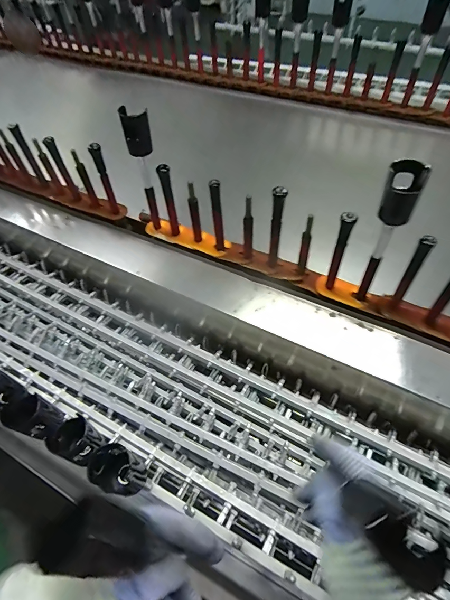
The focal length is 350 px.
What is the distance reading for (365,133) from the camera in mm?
1015

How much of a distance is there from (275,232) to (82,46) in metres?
1.28

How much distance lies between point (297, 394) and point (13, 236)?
815 mm

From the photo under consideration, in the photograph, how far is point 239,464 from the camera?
1.796 ft

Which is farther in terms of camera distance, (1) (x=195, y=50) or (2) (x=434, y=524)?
(1) (x=195, y=50)

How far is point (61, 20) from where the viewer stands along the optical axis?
50.13 inches

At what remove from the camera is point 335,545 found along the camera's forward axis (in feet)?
0.88

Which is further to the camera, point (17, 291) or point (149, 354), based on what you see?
point (17, 291)

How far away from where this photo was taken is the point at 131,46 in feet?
4.00

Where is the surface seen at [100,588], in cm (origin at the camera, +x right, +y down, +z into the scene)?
(-8.3, 19.2, 23.1)

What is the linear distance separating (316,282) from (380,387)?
21.2cm

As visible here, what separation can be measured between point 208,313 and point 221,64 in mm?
853

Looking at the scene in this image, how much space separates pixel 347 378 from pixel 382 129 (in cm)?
76.2

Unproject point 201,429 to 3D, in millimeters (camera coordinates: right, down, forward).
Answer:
(-39, 216, 578)

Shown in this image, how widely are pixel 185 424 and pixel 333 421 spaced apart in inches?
9.55

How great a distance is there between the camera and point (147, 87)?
4.098ft

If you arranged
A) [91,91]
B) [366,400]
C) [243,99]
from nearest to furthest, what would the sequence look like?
1. [366,400]
2. [243,99]
3. [91,91]

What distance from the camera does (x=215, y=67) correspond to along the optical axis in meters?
1.10

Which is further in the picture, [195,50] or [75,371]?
[195,50]

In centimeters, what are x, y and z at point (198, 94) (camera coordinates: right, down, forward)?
(-9.0, -69.5, 117.3)

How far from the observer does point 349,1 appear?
2.722 ft

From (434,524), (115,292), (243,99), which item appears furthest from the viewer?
(243,99)

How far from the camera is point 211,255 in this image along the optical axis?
0.64m
